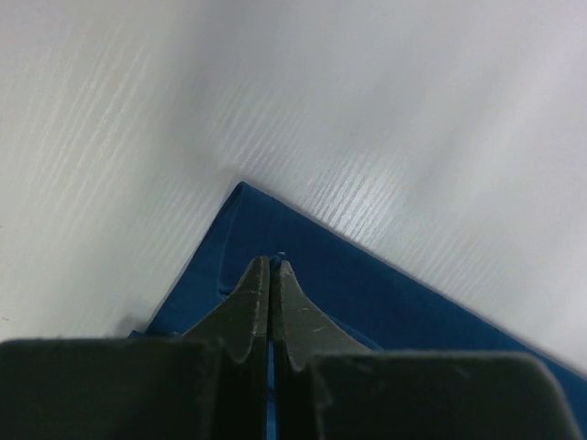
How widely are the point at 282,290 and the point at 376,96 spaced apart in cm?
13.5

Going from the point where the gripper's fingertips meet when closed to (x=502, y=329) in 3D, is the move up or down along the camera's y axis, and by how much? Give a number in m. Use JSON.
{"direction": "down", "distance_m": 0.055}

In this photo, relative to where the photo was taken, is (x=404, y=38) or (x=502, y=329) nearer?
(x=404, y=38)

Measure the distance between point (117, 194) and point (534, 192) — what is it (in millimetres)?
238

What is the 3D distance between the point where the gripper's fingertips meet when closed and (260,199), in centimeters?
7.2

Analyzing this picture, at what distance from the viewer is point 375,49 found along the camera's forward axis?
0.199 m

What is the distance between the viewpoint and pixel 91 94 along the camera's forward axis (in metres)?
0.183

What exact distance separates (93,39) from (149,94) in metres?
0.034

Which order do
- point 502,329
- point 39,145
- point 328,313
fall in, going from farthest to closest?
point 502,329 → point 328,313 → point 39,145

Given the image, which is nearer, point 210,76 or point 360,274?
point 210,76

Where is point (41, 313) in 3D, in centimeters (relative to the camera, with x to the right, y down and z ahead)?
(-14.3, 5.3, 21.5)

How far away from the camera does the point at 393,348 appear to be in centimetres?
26.2

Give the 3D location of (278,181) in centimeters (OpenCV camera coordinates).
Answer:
(-0.8, -2.0, 21.3)

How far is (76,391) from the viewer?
3.1 cm

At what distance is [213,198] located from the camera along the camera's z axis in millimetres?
210

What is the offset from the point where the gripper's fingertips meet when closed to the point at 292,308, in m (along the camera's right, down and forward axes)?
(0.009, 0.002, -0.052)

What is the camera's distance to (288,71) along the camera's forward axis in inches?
7.68

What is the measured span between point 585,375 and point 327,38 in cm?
30.6

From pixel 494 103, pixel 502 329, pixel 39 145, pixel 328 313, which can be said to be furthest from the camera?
pixel 502 329

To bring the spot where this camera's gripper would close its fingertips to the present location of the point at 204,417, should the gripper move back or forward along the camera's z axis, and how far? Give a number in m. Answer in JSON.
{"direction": "back", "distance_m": 0.118}

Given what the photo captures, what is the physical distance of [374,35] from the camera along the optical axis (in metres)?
0.196

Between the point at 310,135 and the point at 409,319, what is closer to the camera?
the point at 310,135

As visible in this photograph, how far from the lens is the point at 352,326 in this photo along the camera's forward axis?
253 millimetres

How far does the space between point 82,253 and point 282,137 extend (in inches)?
4.91

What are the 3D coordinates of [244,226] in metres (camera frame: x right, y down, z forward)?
(-0.027, 0.004, 0.217)

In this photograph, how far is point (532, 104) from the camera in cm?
22.3

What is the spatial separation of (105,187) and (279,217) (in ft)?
0.304
